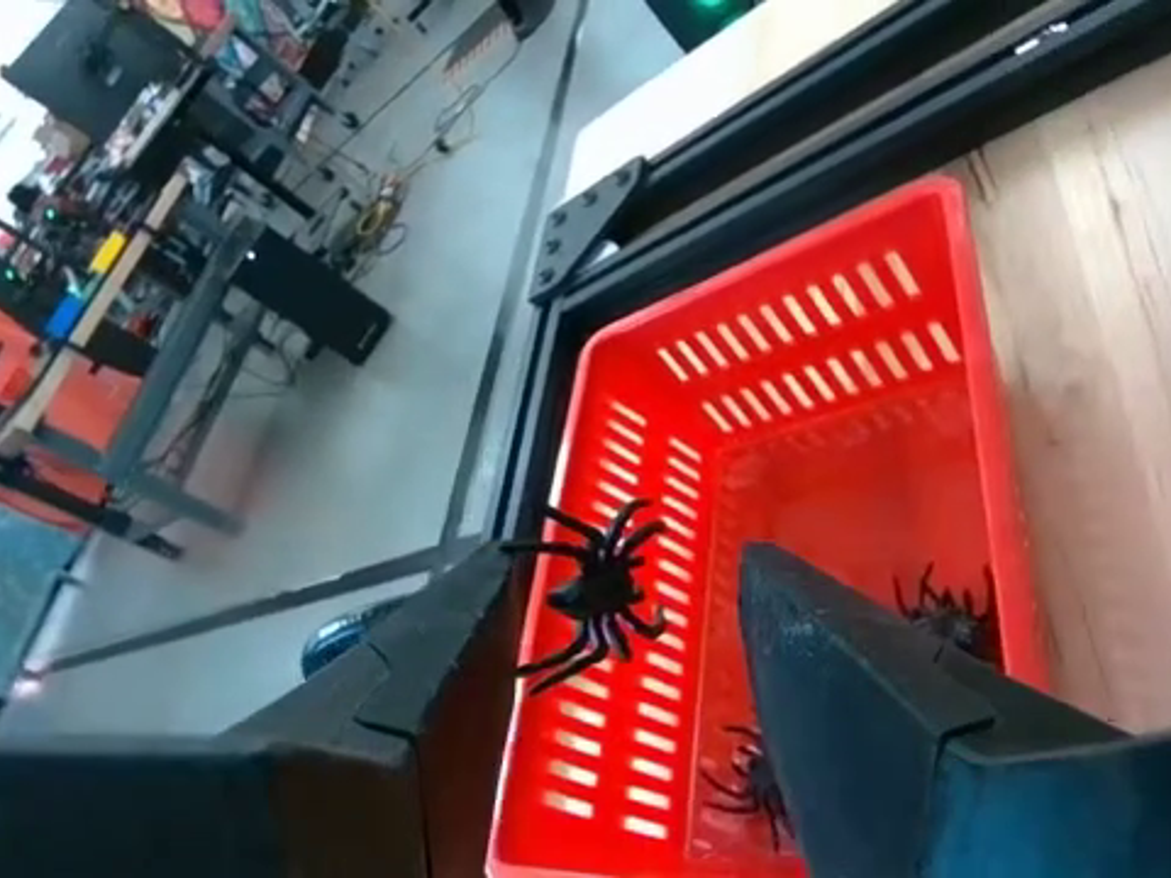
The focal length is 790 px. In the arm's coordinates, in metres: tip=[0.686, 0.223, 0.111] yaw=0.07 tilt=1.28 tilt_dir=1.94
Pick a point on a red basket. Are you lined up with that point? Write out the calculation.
Red basket: at (806, 464)
Going straight down, the gripper lands at: (978, 807)
Offset right in the picture ≈ -0.010 m
Offset up in the picture ≈ 0.101 m
Picture right, in the arm's axes = (cos(yaw), sin(yaw)) = (cos(0.07), sin(0.07)) = (0.998, 0.070)
Picture up, in the arm's axes = (-sin(yaw), cos(yaw)) = (-0.070, 0.998)
Move = offset right × picture right + offset up × picture up = -0.010 × (0.998, 0.070) + 0.101 × (-0.070, 0.998) = (-0.017, 0.100) m
New position = tip + move = (0.686, 0.223) + (-0.017, 0.100) = (0.669, 0.323) m
Length of the move = √((-0.017)² + 0.100²) = 0.101 m
Lined up (within 0.02 m)? 0.101 ≥ 0.02, so no
